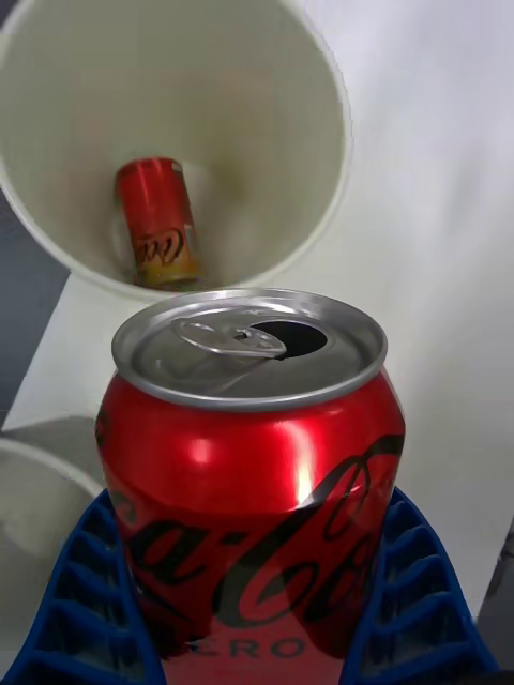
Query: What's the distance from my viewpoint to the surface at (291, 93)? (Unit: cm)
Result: The camera is 28.4 cm from the surface at (291, 93).
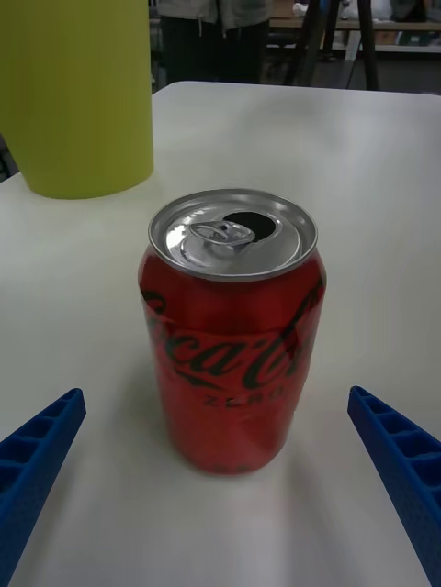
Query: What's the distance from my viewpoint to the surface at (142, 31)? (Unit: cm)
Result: The camera is 35.9 cm from the surface at (142, 31).
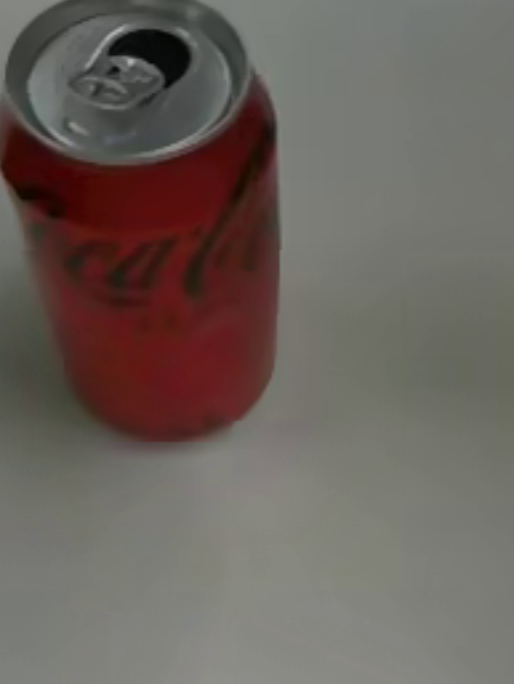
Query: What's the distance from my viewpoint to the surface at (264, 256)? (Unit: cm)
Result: The camera is 27.5 cm from the surface at (264, 256).
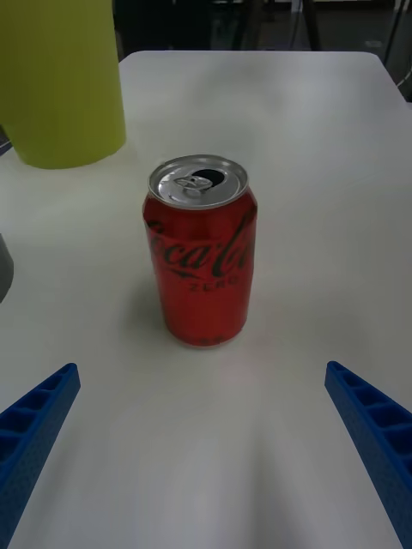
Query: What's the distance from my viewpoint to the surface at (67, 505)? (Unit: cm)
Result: The camera is 18.6 cm from the surface at (67, 505).
